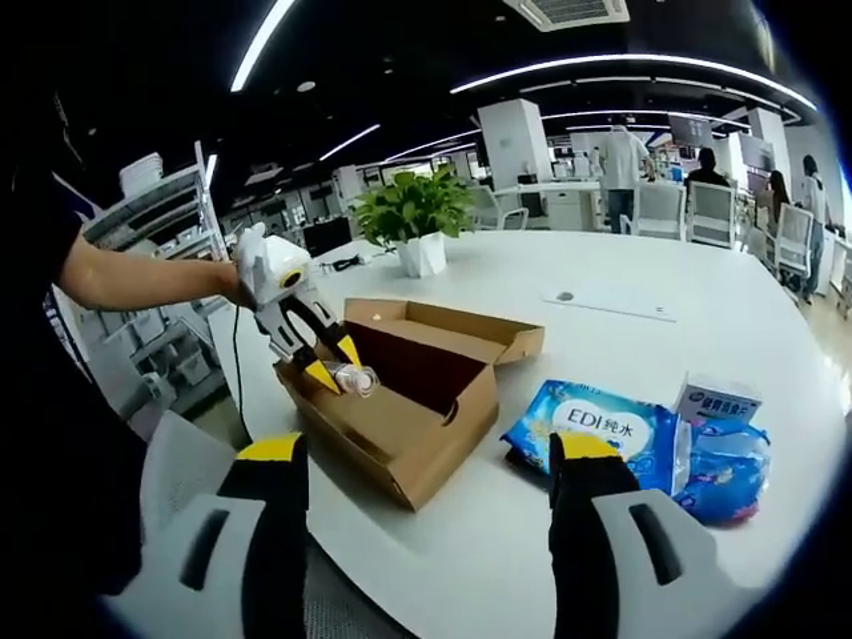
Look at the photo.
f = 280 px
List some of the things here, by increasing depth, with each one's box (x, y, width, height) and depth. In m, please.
1. blue wet wipes pack: [502, 379, 182, 115]; 0.198 m
2. brown cardboard box: [277, 298, 267, 212]; 0.377 m
3. green potted plant: [355, 165, 118, 112]; 0.712 m
4. white plastic bin: [177, 350, 33, 36]; 1.741 m
5. computer monitor: [304, 217, 47, 40]; 2.866 m
6. white office chair: [469, 186, 60, 44]; 3.031 m

